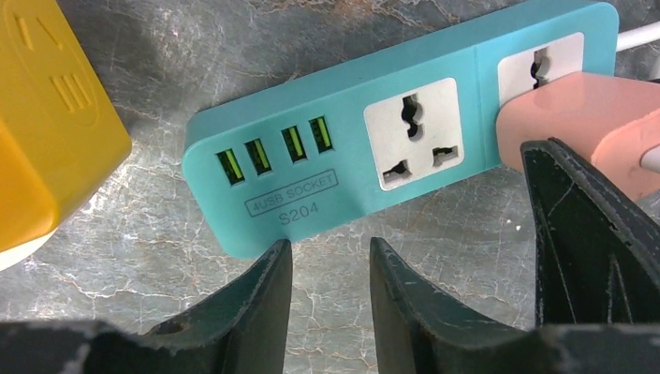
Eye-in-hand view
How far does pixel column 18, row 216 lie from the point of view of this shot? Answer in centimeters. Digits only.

7

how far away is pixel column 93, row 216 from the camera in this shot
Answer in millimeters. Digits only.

161

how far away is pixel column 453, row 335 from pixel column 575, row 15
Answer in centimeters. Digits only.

12

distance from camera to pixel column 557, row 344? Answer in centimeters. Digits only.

3

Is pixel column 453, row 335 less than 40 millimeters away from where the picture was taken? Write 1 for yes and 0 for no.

0

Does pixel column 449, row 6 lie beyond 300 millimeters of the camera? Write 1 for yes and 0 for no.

0

